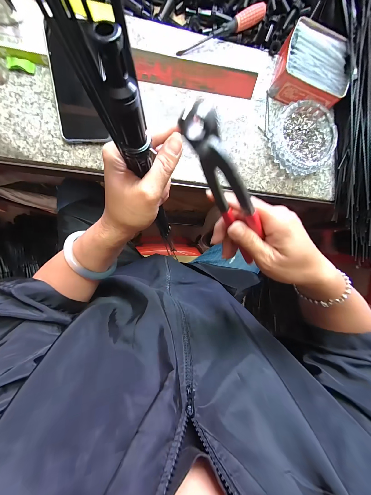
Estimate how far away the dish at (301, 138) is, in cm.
33.5
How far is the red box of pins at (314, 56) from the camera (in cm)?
32.1
